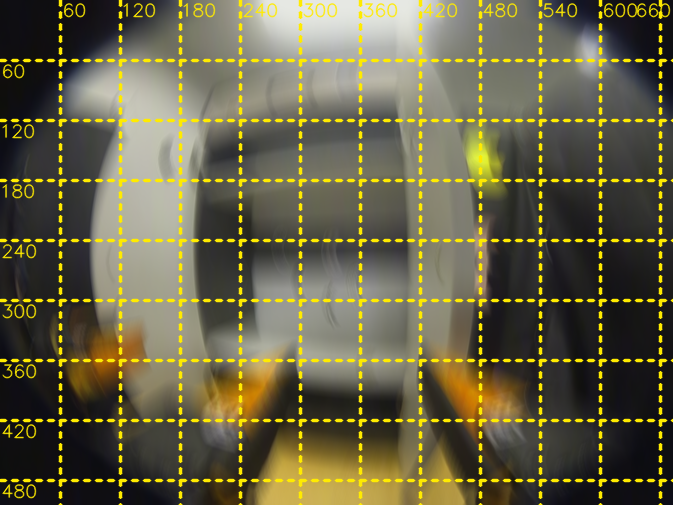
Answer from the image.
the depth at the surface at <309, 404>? 55.1 centimetres
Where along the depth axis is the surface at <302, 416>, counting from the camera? 54.0 centimetres
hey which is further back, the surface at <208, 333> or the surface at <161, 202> the surface at <208, 333>
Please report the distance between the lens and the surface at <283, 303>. 73.0 centimetres
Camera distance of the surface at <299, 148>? 64.6 centimetres
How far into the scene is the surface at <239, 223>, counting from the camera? 68.0 centimetres
